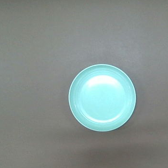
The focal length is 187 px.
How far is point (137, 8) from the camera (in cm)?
53.7
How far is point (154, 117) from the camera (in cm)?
57.5
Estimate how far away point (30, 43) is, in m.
0.56
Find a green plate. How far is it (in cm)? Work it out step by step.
Location: (102, 97)
Edge pixels: (68, 97), (135, 97)
Apparent span = 135 - 68 = 67 px
Physical span ≈ 19.8 cm
Distance from the camera = focal length * physical span / apparent span = 187 * 19.8 / 67 = 55.3 cm
